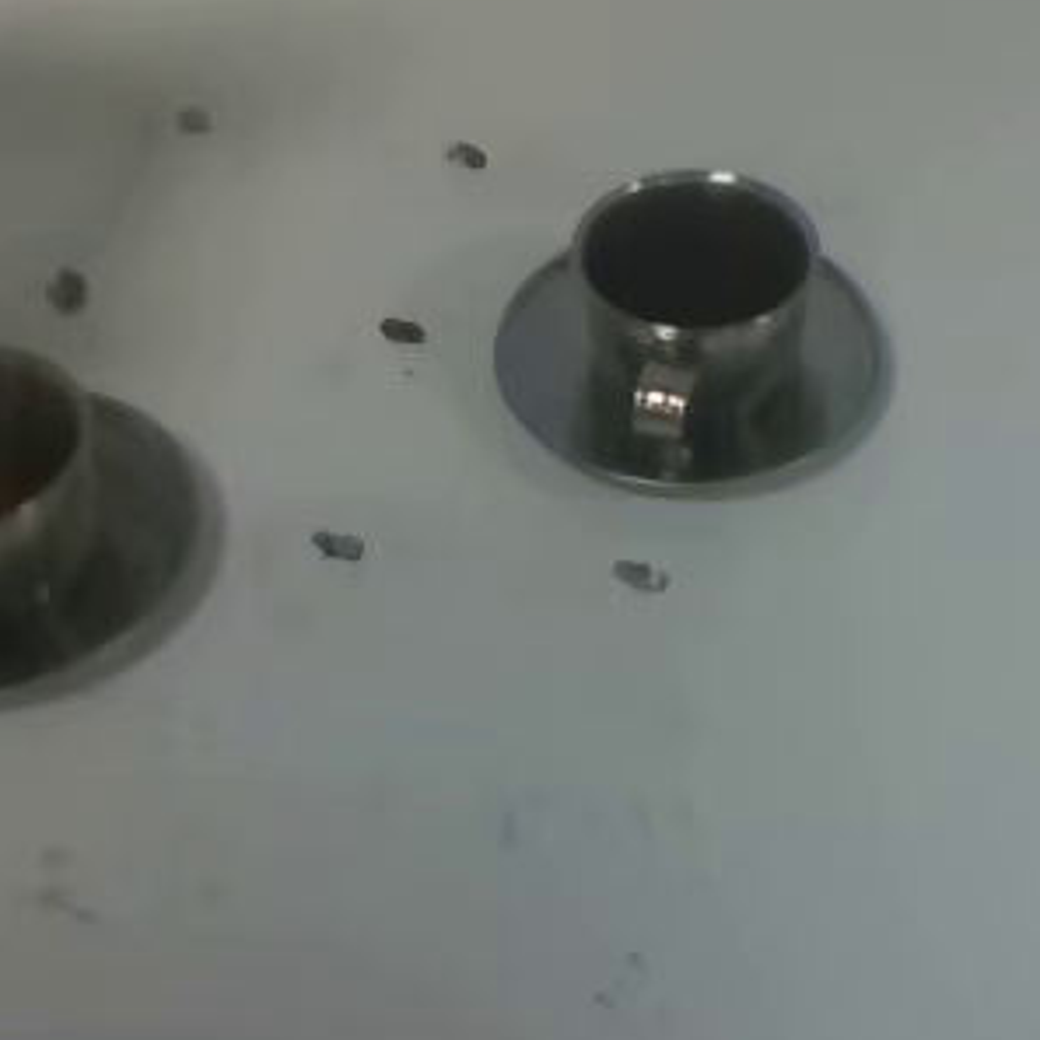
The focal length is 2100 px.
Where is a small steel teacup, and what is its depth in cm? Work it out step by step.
Pixel: (695, 264)
Edges: (594, 339), (818, 240)
Apparent size = sqrt((818 - 594)^2 + (339 - 240)^2) = 245 px
True size: about 5.9 cm
Depth = focal length * true size / apparent size = 2100 * 5.9 / 245 = 50.6 cm
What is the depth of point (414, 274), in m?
0.547
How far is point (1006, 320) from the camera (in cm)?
53.8
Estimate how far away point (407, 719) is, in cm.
45.3
